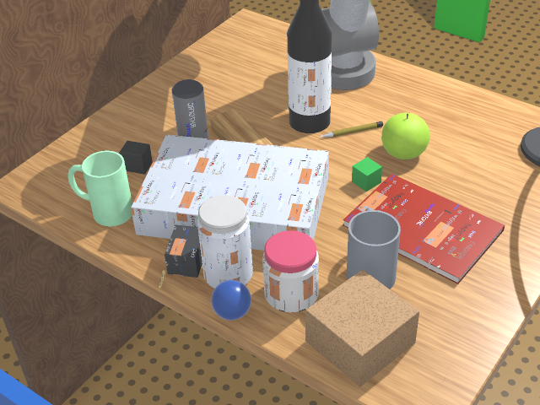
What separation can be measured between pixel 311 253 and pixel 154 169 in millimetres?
342

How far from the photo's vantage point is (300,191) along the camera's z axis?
1311 mm

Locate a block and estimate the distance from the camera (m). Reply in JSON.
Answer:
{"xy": [366, 174], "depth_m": 1.376}

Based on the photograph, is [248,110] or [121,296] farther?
[121,296]

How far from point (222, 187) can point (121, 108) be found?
375 millimetres

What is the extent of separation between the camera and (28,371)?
1.799 m

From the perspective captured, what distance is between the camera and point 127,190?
4.390 feet

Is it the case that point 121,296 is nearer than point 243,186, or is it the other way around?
point 243,186

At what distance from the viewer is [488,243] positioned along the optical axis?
1.279m

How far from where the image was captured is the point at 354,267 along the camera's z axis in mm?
1207

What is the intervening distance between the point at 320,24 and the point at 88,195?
1.550 feet

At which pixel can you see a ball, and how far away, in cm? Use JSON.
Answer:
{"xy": [231, 299], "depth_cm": 116.3}

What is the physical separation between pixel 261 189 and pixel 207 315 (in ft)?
0.745

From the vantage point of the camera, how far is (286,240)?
1180 mm

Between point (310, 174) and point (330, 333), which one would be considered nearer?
point (330, 333)

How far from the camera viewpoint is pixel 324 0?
3.314 m

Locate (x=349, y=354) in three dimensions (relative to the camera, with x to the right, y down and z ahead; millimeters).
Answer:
(103, 196, 1087)

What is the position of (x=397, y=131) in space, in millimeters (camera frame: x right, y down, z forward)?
(214, -119, 1407)

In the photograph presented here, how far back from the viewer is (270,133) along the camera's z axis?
1522 millimetres
